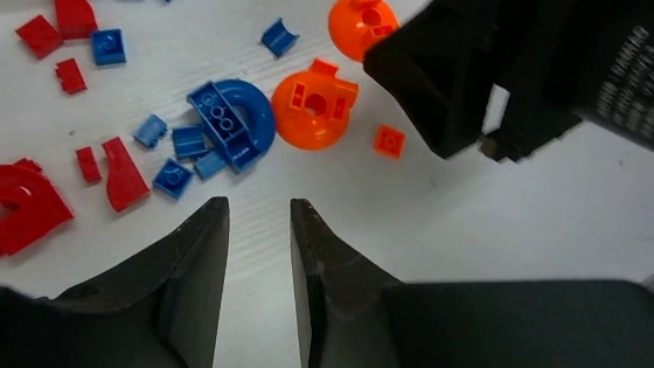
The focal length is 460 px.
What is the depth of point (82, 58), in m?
0.243
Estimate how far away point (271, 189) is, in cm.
25.3
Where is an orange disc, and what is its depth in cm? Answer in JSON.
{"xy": [362, 18], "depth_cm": 28.2}
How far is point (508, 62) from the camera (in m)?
0.164
